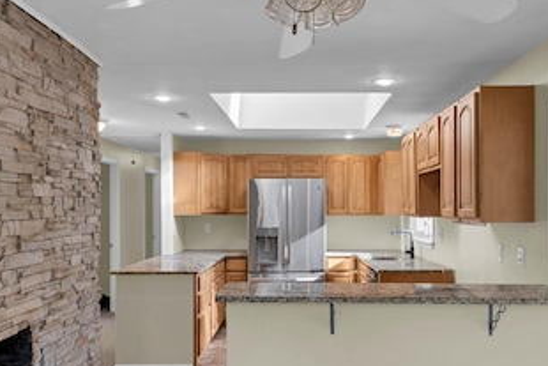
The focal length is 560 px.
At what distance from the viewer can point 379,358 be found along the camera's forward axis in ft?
8.88

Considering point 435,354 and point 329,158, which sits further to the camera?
point 329,158

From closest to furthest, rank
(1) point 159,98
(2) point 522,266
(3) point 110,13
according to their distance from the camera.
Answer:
(3) point 110,13 → (2) point 522,266 → (1) point 159,98

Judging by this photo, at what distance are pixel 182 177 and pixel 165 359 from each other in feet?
8.30

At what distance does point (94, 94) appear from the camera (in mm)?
3276

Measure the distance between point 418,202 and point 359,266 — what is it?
171cm

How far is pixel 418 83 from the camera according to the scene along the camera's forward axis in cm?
397

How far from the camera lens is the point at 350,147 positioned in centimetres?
704

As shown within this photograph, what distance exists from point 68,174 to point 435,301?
1876 millimetres

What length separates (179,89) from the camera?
414 centimetres

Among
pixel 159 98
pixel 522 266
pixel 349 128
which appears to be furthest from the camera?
pixel 349 128

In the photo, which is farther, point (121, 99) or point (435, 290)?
point (121, 99)

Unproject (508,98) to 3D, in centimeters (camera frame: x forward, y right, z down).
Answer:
(303, 128, -46)

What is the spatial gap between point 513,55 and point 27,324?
2.87 metres

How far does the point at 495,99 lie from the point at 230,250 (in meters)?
4.58

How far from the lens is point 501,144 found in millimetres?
3027

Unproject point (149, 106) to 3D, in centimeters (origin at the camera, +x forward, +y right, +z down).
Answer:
(480, -104, -63)

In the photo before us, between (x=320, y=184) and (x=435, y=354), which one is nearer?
(x=435, y=354)

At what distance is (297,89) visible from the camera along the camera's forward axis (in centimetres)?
419

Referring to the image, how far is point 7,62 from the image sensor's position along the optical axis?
2.35 meters

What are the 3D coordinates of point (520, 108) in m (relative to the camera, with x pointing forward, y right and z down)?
(3.02, 1.35, -0.40)

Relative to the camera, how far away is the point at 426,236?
5777 mm

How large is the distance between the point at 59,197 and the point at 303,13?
64.6 inches
